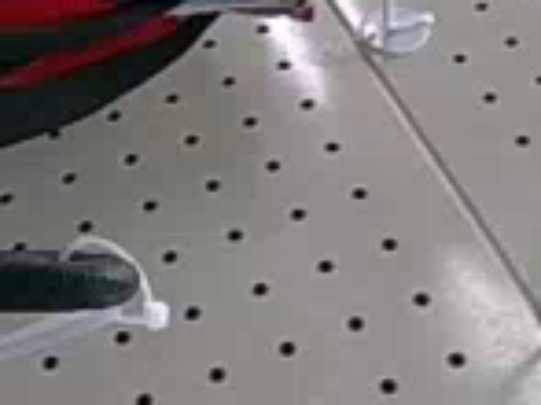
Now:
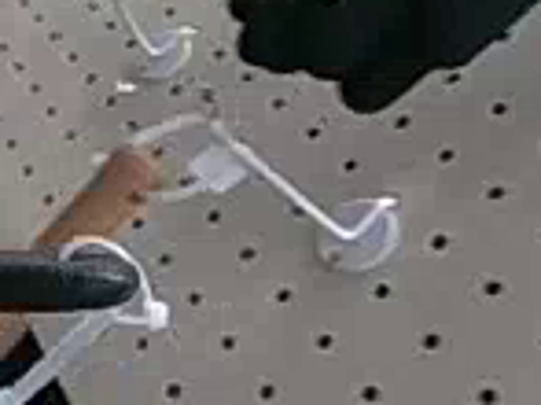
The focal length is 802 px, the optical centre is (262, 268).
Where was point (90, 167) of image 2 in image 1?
out of view
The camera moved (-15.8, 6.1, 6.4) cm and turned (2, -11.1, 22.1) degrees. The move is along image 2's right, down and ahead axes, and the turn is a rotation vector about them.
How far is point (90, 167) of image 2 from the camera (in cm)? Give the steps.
Same point in image 1: out of view, so can't triangulate
Depth ≈ 40.9 cm
